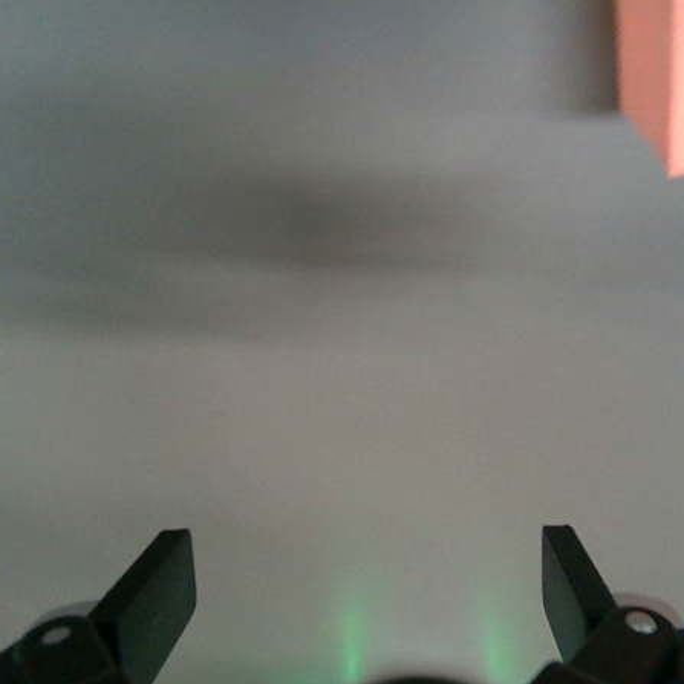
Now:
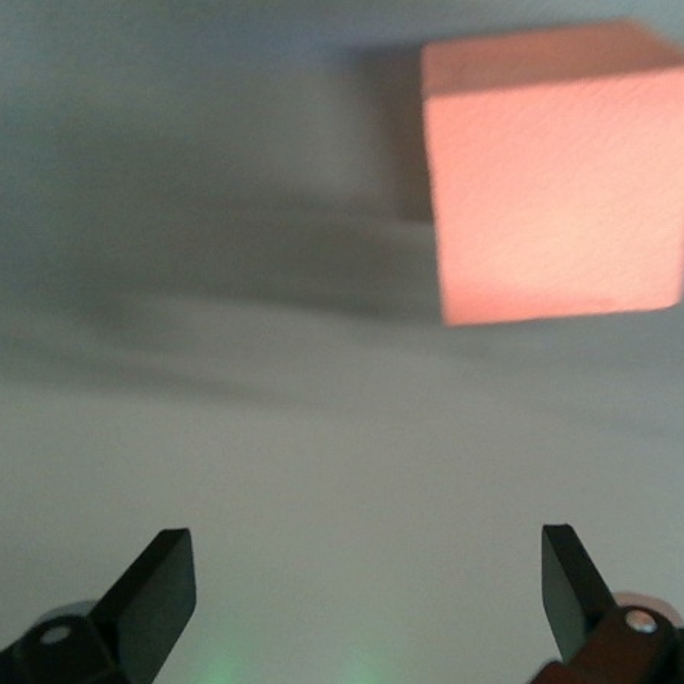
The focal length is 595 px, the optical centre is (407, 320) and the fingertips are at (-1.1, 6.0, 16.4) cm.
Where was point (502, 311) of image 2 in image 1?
out of view
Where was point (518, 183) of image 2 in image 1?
out of view
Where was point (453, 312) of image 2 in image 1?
[678, 162]
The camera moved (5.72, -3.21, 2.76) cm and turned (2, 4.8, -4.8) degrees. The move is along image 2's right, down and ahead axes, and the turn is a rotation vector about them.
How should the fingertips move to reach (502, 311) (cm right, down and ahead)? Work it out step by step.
In image 1: out of view, so can't triangulate
Depth by eye ~ 14.7 cm
Right of the camera = (x - centre x) * depth / focal length = (502 - 407) * 14.7 / 595 = 2.3 cm
Down from the camera = (y - centre y) * depth / focal length = (311 - 320) * 14.7 / 595 = -0.2 cm
From the fingertips = (right, down, depth) - fingertips = (2.3, -0.2, 14.7) - (-1.1, 6.0, 16.4) = (3.4, -6.2, -1.7) cm
Between the fingers? no
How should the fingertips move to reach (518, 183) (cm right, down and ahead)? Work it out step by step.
In image 1: out of view, so can't triangulate
Depth by eye ~ 12.8 cm
Right of the camera = (x - centre x) * depth / focal length = (518 - 407) * 12.8 / 595 = 2.4 cm
Down from the camera = (y - centre y) * depth / focal length = (183 - 320) * 12.8 / 595 = -2.9 cm
From the fingertips = (right, down, depth) - fingertips = (2.4, -2.9, 12.8) - (-1.1, 6.0, 16.4) = (3.5, -8.9, -3.6) cm
Between the fingers? no
